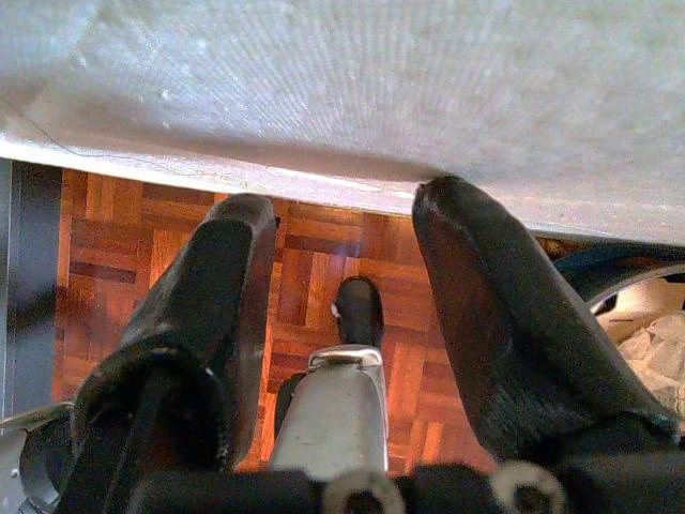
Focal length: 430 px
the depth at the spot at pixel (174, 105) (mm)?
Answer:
About 76 mm.
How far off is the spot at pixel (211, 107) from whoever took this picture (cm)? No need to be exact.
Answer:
It's about 7 cm away.
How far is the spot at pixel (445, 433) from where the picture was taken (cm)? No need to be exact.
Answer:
Approximately 71 cm.
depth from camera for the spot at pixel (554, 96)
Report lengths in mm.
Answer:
59 mm.
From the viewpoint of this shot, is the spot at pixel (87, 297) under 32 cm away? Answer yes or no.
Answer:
no
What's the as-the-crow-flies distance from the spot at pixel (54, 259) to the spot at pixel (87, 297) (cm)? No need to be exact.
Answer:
About 8 cm.
